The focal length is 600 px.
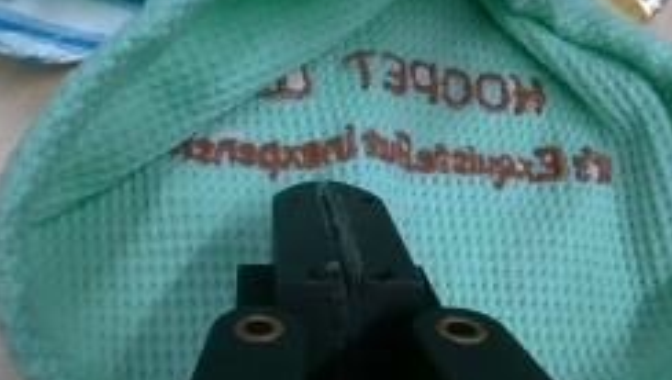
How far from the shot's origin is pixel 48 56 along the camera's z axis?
0.101 meters

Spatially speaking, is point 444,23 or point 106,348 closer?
point 106,348

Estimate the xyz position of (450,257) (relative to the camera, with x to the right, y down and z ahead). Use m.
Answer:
(0.018, 0.011, 0.101)

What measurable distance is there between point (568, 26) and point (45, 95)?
0.100 meters

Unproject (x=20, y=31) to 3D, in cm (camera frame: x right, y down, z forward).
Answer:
(-5.6, -2.8, 10.1)

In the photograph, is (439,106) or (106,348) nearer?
(106,348)

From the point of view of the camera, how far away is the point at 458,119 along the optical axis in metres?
0.110

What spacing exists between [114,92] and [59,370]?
42 millimetres

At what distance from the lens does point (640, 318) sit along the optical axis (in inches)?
4.17

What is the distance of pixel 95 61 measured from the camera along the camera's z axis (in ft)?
0.286

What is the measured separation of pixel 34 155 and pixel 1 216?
0.011 m

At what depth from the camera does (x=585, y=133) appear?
0.117 meters

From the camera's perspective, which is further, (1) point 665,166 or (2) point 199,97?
(1) point 665,166

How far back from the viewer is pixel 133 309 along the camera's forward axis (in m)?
0.087

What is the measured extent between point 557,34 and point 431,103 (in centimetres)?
3.0

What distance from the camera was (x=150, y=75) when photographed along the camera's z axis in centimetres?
9.2

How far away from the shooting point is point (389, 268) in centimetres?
7.9

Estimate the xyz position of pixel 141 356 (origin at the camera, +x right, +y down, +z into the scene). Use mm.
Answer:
(-29, 25, 86)

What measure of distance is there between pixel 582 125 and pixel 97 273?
0.298 ft

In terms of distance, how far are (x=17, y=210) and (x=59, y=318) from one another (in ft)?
0.056

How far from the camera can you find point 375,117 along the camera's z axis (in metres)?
0.105
